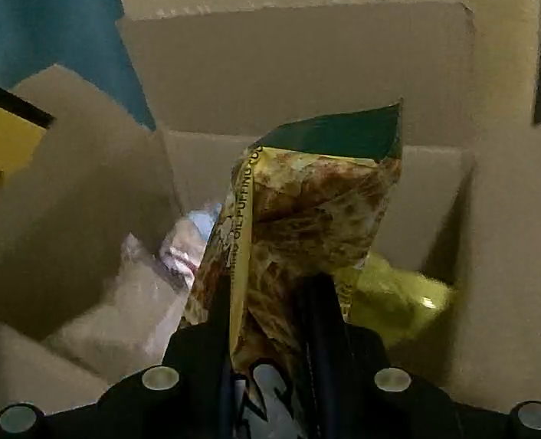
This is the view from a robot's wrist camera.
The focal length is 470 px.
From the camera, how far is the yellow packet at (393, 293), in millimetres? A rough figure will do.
It's roughly 254 mm from the lens.
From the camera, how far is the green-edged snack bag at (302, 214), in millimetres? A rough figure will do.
It's roughly 103 mm from the lens.
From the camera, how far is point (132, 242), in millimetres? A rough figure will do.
It's roughly 345 mm from the lens.
